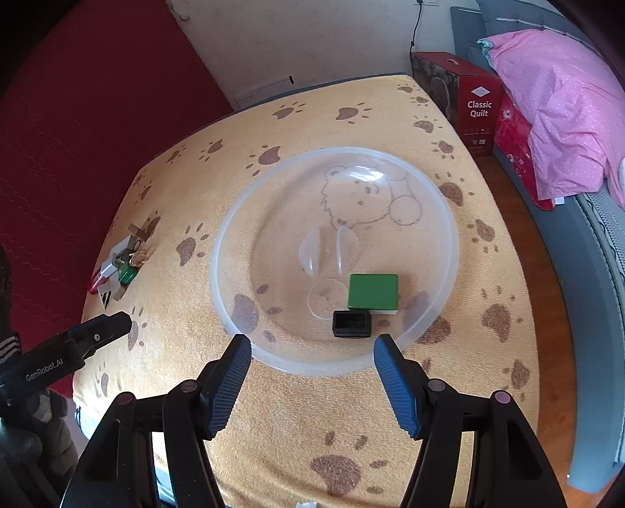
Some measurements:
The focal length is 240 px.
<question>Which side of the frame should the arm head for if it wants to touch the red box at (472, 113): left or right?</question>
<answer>Right</answer>
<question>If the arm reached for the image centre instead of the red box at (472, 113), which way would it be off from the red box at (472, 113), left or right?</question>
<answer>Left</answer>
